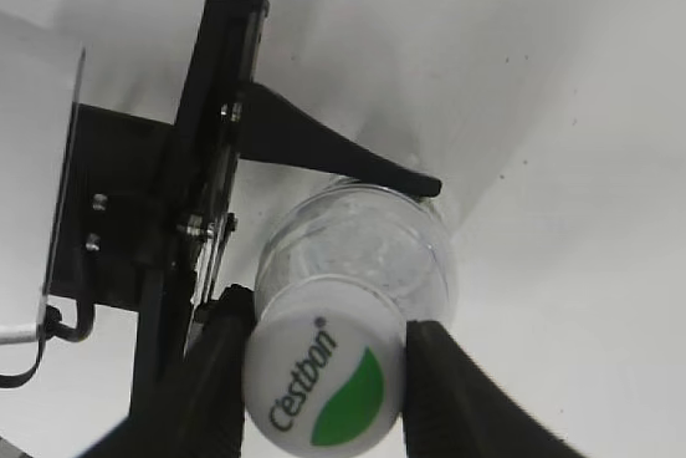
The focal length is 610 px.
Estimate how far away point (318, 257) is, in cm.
15.2
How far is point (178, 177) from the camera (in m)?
0.190
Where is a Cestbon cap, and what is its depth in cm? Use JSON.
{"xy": [322, 383], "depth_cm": 11.0}
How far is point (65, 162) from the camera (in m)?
0.133
